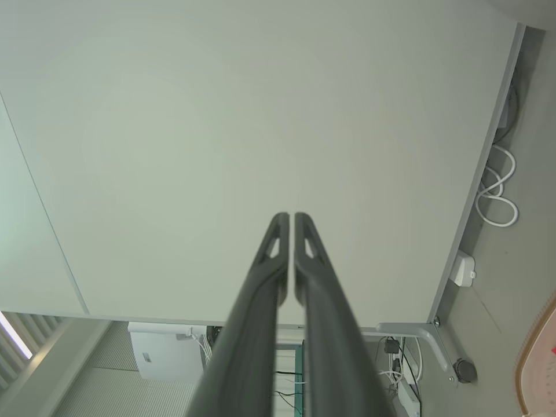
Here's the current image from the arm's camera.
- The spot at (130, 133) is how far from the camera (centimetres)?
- 68.2 cm
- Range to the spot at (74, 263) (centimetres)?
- 88.0 cm
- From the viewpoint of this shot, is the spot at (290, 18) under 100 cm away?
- Yep
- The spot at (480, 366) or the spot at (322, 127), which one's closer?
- The spot at (322, 127)
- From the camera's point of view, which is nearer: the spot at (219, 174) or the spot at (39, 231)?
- The spot at (219, 174)
